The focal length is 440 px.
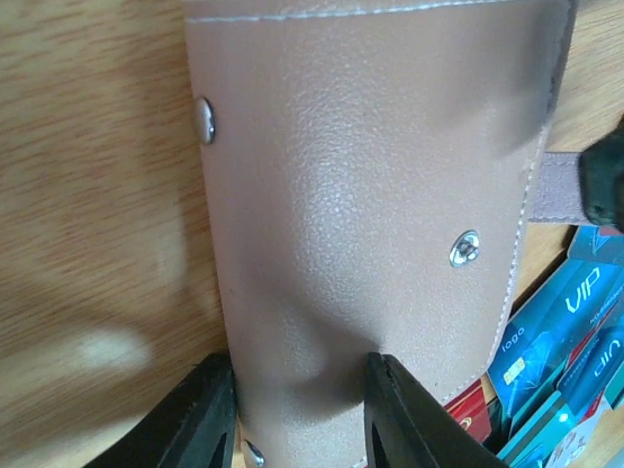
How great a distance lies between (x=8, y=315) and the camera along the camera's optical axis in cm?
6.8

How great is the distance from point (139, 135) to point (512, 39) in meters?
0.065

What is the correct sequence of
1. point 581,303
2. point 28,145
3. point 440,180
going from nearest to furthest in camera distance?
1. point 28,145
2. point 440,180
3. point 581,303

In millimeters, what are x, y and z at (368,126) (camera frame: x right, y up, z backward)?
(8, 16, -66)

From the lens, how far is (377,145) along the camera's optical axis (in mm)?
69

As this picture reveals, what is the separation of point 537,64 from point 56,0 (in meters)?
0.082

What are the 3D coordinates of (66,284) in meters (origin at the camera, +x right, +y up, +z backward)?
(-0.040, -0.008, -0.071)

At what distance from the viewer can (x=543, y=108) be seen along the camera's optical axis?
9.1cm

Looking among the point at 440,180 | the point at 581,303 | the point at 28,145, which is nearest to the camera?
the point at 28,145

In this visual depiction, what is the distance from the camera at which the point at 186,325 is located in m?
0.087

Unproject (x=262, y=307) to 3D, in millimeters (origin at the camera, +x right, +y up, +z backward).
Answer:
(-9, -13, -77)

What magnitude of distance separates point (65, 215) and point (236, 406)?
53 millimetres

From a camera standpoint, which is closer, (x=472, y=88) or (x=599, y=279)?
(x=472, y=88)

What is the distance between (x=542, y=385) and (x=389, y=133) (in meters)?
0.169

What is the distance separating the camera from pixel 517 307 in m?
0.164

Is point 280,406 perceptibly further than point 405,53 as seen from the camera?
Yes

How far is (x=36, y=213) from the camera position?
0.064m

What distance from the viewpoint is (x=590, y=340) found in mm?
202

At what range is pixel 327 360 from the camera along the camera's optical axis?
0.086m

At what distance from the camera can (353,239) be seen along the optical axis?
0.075 meters

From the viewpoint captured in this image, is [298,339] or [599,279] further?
[599,279]
